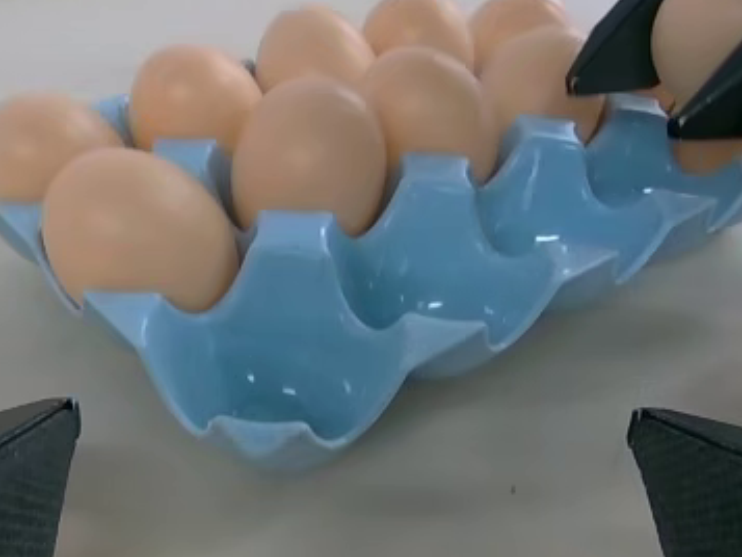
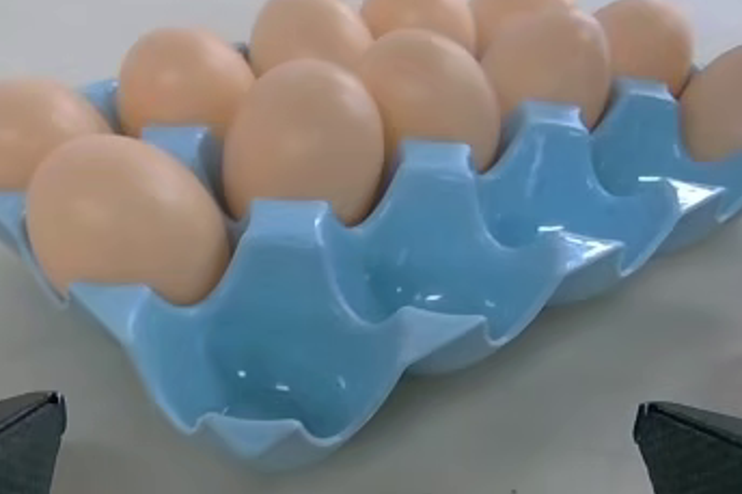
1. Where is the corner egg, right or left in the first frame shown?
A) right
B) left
B) left
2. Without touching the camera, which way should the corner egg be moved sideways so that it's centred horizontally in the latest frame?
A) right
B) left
A) right
